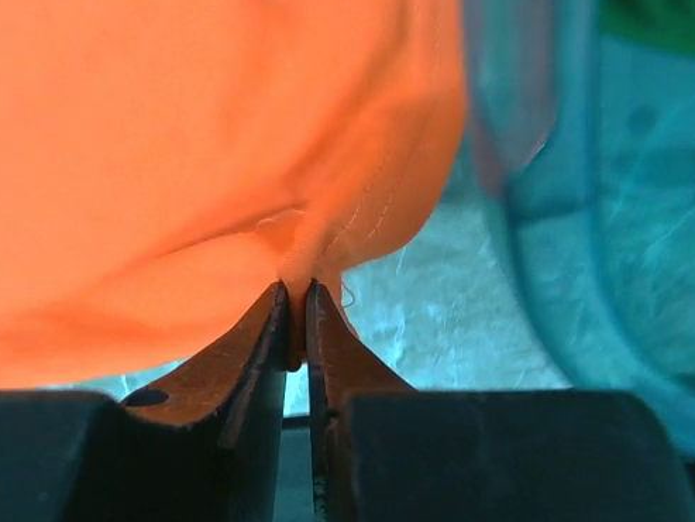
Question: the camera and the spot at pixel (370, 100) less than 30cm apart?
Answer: Yes

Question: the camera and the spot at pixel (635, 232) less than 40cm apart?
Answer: Yes

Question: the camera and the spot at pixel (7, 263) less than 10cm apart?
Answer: No

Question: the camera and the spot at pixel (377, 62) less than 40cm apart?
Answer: Yes

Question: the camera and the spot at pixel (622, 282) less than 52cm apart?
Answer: Yes

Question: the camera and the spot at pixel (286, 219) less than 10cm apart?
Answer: No

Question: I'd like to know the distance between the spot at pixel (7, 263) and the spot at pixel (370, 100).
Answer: Approx. 15cm

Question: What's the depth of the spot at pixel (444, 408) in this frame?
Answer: Approx. 3cm

